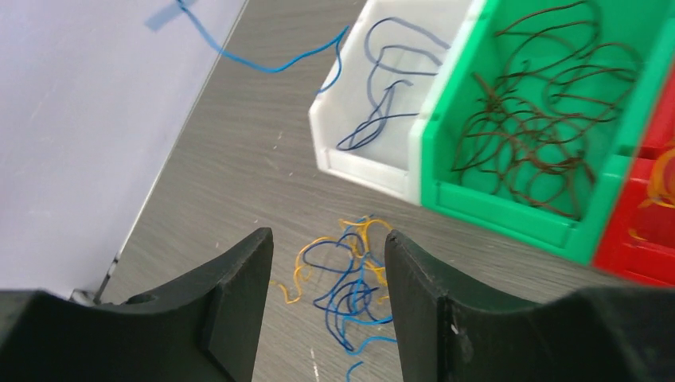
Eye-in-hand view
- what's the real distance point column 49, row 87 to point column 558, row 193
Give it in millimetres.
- 684 millimetres
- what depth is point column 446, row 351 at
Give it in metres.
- 0.07 metres
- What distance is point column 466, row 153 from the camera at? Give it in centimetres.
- 30 centimetres
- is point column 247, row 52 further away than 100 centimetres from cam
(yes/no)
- No
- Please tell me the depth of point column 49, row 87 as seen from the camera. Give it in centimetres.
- 53 centimetres
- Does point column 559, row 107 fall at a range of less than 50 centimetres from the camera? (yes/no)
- Yes
